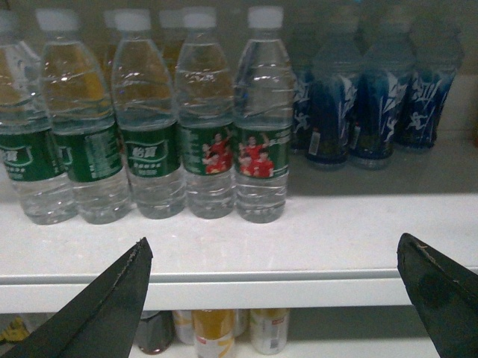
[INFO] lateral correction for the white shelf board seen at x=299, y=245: 0.048 metres to the right
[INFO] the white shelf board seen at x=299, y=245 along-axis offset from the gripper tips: 0.171 metres
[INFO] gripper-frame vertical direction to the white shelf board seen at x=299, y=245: down
